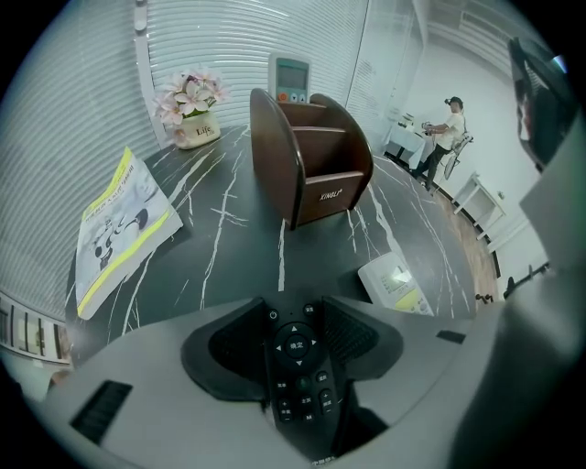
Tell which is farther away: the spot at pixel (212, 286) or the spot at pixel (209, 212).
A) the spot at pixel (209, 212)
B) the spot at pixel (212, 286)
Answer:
A)
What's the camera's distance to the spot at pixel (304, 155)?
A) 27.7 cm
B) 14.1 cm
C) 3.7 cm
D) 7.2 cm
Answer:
B)
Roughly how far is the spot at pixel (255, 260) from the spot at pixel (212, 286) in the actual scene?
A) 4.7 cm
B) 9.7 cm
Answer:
A)
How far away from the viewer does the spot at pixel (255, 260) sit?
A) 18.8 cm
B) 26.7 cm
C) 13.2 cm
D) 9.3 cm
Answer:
C)
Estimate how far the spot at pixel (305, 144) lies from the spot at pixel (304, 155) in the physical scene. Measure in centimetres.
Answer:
1.3 cm
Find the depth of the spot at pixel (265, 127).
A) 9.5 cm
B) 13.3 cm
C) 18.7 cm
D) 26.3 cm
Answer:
B)
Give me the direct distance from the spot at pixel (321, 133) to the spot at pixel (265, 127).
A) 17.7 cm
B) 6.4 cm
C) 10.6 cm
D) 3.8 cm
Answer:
B)
